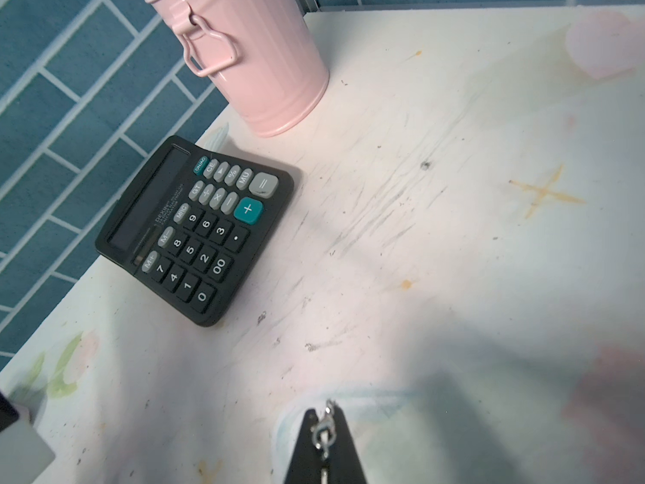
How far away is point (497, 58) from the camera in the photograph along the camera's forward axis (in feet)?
0.641

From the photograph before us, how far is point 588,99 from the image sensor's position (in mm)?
155

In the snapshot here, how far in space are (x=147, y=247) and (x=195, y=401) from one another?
0.121 meters

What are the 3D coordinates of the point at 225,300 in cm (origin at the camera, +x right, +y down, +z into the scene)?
(-6.5, 3.6, 18.9)

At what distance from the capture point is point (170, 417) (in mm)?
178

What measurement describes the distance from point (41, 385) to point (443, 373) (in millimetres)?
352

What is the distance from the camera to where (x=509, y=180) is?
153mm

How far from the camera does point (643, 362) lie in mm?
101

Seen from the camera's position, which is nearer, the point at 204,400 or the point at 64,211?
the point at 204,400

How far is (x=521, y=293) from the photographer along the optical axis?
0.418 feet

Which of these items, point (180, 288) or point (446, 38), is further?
point (446, 38)

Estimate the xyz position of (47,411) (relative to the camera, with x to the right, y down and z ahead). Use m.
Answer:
(-0.237, 0.136, 0.239)

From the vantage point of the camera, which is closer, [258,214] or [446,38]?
[258,214]

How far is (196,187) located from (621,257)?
0.848ft

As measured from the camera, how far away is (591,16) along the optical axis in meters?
0.178

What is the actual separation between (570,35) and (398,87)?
0.100 m

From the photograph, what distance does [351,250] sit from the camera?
0.176m
